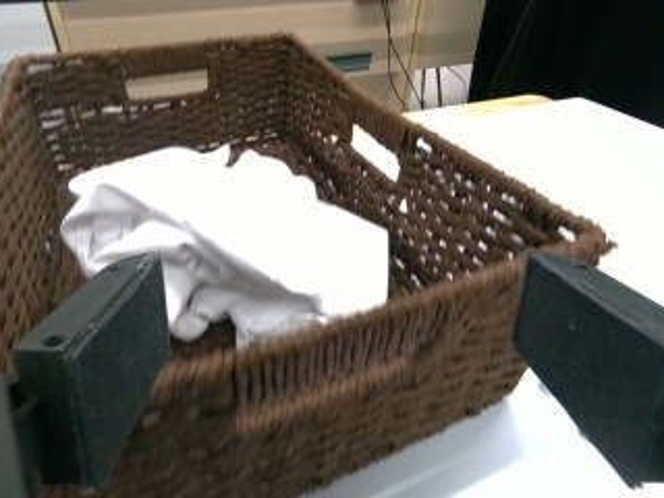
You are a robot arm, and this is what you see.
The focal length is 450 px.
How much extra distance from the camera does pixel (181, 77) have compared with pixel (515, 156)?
About 846 mm.
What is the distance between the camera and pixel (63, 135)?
About 404 mm.
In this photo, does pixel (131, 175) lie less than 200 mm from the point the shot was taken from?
Nope.
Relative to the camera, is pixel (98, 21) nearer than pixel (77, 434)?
Nope.
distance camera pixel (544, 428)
About 263 mm.
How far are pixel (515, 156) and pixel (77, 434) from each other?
About 553 mm.
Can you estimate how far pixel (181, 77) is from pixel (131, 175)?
About 1295 mm.
